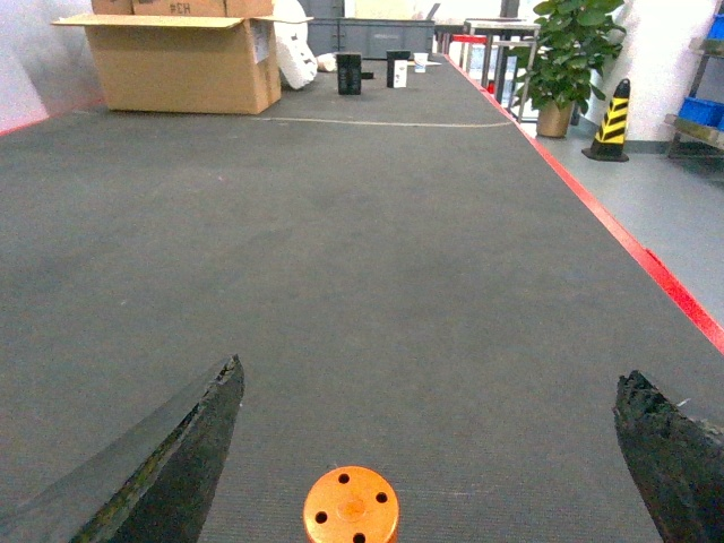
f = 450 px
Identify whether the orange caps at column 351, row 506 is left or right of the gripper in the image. left
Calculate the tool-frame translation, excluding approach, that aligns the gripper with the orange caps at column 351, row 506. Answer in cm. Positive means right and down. -1.8, 13.5
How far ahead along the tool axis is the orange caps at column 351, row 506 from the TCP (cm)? 5.8
